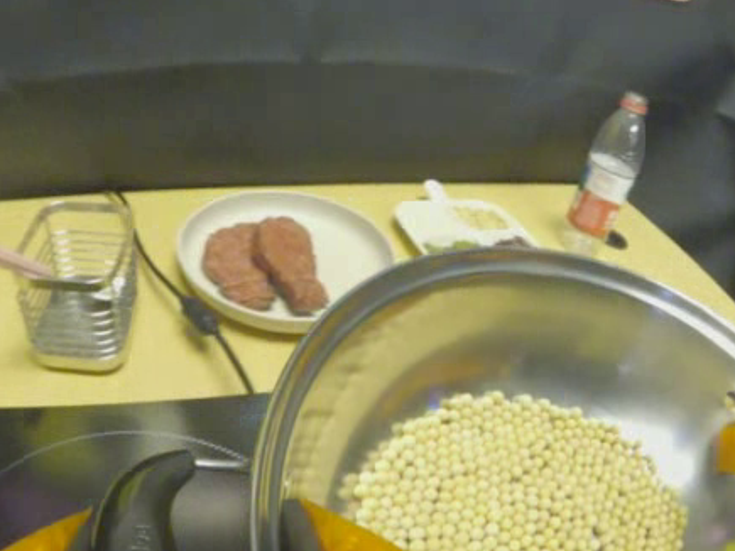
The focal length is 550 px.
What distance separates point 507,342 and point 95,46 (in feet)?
1.58

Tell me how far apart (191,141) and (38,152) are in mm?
178

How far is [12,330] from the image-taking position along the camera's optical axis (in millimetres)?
378

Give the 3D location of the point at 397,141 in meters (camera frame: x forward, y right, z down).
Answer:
(0.667, 0.046, -0.190)

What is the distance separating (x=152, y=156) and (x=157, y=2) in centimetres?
20.3

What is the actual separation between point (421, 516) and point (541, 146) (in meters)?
0.69

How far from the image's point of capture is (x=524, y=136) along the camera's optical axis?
73.3 centimetres

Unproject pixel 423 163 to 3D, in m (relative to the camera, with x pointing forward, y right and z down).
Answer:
(0.705, 0.081, -0.167)

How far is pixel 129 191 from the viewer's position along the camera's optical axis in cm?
57.8

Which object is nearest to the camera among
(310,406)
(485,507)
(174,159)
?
(310,406)

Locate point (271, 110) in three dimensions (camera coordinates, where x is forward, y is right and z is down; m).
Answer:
(0.574, -0.100, -0.211)

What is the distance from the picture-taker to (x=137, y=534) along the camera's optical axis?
0.341 feet

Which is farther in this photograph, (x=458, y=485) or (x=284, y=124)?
(x=284, y=124)

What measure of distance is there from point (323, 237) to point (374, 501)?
0.41 meters

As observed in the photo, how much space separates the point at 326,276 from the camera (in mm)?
525

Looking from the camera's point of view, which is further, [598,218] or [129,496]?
[598,218]

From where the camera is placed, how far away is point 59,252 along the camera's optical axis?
1.269ft

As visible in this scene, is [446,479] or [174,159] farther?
[174,159]

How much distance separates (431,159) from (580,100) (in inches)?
10.55

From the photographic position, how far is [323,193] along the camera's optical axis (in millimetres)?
658

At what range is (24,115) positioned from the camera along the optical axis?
1.501ft

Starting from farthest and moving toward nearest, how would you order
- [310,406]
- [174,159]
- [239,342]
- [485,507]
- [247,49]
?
1. [174,159]
2. [247,49]
3. [239,342]
4. [485,507]
5. [310,406]

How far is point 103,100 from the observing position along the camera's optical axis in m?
0.49
